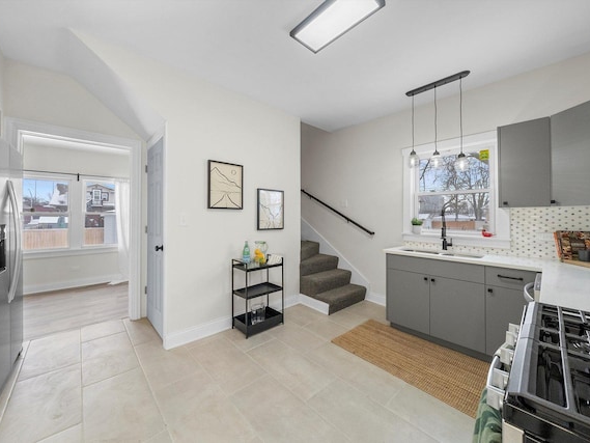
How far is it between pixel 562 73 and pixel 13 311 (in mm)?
5268

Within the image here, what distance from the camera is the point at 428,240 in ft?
10.8

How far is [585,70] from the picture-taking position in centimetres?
235

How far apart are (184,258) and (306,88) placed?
7.67ft

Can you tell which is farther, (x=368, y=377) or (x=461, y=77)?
(x=461, y=77)

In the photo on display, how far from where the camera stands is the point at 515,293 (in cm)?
219

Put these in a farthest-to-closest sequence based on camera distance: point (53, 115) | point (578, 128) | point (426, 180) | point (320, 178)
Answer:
point (320, 178)
point (426, 180)
point (53, 115)
point (578, 128)

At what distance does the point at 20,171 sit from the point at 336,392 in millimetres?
3279

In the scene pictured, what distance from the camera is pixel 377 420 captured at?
1635 millimetres

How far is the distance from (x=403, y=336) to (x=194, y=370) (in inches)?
84.6

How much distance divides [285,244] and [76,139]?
2717mm

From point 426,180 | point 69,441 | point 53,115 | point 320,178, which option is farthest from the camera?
point 320,178

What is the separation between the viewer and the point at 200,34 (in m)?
2.01

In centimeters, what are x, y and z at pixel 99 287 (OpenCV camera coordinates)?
(-356, 120, 436)

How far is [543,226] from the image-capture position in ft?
8.25

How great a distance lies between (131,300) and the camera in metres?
3.02

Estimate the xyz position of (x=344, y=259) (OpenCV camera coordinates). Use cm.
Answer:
(81, 64, 418)

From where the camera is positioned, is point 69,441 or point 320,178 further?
point 320,178

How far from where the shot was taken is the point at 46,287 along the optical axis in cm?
403

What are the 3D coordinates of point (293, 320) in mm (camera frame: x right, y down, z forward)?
(-26, 1225, 3102)

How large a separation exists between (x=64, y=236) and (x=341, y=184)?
513cm

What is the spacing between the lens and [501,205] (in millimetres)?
2471

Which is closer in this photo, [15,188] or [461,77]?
[15,188]
